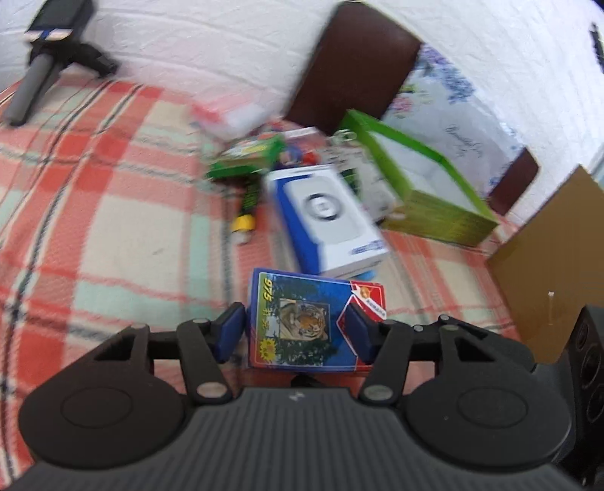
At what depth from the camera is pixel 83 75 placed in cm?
27.8

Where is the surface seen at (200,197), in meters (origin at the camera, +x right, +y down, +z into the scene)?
(-0.083, -0.040, 0.237)

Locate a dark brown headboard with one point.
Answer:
(355, 68)

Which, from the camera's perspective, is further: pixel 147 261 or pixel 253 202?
pixel 253 202

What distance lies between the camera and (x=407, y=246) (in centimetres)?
34.0

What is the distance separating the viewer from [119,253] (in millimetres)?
166

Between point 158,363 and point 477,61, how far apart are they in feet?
2.265

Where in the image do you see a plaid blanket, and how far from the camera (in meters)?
(113, 234), 0.172 meters

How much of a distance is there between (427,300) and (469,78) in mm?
473

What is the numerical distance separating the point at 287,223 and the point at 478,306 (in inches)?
12.33

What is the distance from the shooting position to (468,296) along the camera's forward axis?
0.340 metres

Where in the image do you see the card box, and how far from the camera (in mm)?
[310, 321], 143 mm

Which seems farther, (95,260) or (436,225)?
(436,225)

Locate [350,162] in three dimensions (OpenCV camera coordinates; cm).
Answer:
(6.1, -9.0, 30.0)

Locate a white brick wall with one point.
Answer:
[211, 45]

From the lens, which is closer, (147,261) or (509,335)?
(147,261)

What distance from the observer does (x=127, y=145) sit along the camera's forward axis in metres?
0.232

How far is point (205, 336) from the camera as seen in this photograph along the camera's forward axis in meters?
0.100

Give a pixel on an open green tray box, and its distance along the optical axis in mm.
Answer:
(423, 181), 546 mm

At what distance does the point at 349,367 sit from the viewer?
5.44 inches

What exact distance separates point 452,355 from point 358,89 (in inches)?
18.30

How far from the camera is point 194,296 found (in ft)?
0.580
